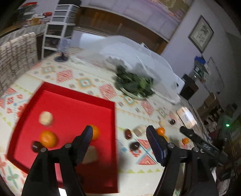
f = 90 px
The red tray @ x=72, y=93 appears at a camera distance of 23.6 centimetres.
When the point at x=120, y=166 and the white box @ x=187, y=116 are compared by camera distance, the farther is the white box @ x=187, y=116.
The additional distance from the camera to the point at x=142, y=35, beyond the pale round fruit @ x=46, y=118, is 101.7 centimetres.
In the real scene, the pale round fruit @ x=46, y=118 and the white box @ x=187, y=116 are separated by 62.0 centimetres, point to point.
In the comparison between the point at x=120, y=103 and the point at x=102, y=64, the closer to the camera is the point at x=120, y=103.
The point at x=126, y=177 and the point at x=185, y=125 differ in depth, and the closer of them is the point at x=126, y=177.
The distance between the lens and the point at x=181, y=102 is 69.5 centimetres.
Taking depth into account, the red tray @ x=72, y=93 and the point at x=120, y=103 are 17.2 centimetres apart.
